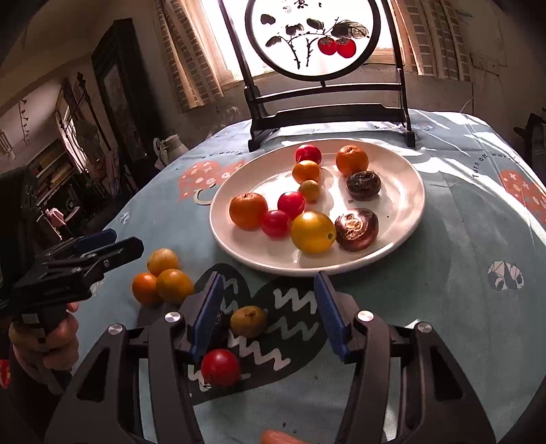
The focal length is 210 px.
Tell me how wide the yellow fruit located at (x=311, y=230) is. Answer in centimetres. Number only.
3.9
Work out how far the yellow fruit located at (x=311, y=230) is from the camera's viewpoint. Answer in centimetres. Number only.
16.9
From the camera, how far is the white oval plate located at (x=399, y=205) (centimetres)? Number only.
20.0
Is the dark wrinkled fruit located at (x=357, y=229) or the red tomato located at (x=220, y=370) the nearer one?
red tomato
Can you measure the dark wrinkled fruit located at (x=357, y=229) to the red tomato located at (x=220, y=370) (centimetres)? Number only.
15.4
